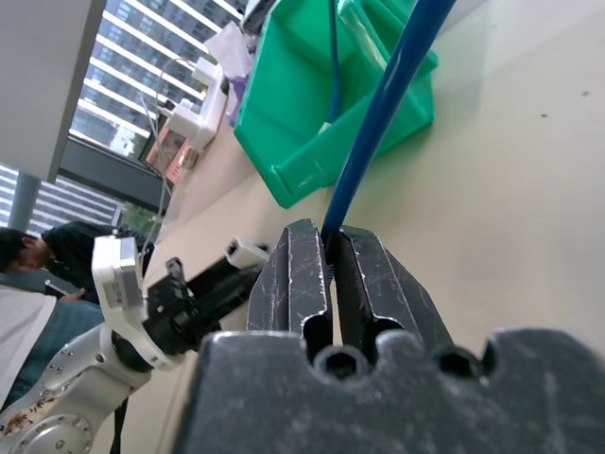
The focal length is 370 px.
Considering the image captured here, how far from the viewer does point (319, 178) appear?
0.782 ft

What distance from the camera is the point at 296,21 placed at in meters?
0.304

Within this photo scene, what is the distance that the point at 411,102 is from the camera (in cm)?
19.7

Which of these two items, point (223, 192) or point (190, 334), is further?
point (223, 192)

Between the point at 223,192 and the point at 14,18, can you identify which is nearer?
the point at 223,192

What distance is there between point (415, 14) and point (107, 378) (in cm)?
30.4

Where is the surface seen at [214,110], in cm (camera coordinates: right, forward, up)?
(-13.7, 61.1, 19.1)

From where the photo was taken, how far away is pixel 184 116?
1.944ft

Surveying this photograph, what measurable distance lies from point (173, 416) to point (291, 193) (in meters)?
0.264

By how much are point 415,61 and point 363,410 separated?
0.060m

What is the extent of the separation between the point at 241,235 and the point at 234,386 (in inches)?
13.34

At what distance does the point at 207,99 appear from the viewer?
643 mm

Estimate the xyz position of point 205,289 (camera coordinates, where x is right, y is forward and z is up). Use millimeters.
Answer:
(-70, 285, -48)

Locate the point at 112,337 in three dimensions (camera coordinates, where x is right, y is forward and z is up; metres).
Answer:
(-0.139, 0.277, -0.083)

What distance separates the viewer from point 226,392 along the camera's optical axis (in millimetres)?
46

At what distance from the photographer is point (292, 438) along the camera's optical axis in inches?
1.61

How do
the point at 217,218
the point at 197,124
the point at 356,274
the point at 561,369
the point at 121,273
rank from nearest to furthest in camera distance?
1. the point at 561,369
2. the point at 356,274
3. the point at 121,273
4. the point at 217,218
5. the point at 197,124

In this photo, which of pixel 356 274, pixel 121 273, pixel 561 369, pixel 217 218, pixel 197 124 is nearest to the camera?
pixel 561 369

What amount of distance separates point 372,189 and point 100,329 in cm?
22.8

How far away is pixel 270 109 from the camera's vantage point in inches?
10.80

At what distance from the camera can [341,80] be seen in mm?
304

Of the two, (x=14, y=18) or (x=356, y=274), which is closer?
(x=356, y=274)

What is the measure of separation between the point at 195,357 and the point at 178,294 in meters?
0.139
